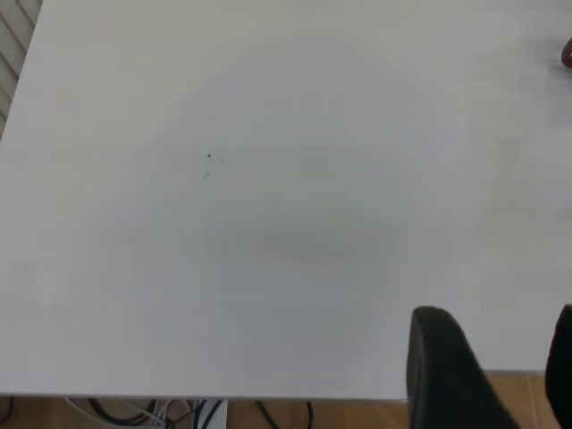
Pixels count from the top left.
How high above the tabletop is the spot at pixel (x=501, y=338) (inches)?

Approx. 0.0 inches.

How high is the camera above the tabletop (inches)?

Approx. 18.1 inches.

